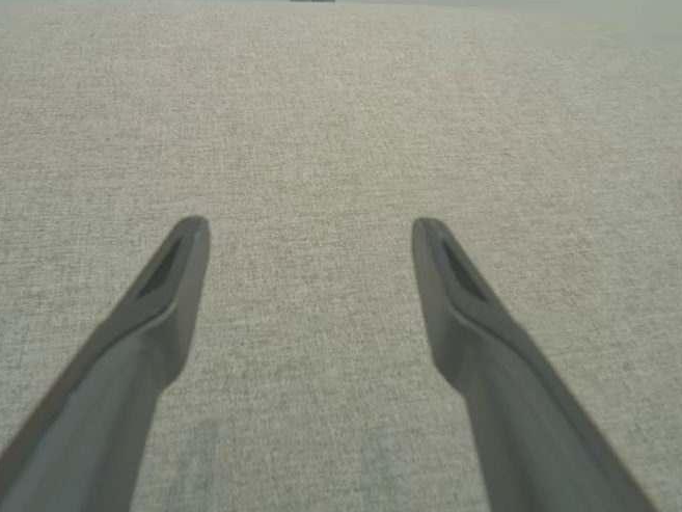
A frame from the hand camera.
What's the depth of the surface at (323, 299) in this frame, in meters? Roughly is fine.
0.18 meters
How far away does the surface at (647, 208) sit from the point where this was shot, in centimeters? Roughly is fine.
24 centimeters
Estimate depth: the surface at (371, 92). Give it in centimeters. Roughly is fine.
27 centimeters
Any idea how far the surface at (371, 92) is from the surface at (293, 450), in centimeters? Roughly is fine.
19 centimeters
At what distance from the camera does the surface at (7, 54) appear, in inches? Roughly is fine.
10 inches
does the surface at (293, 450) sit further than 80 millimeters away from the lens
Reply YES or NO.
YES
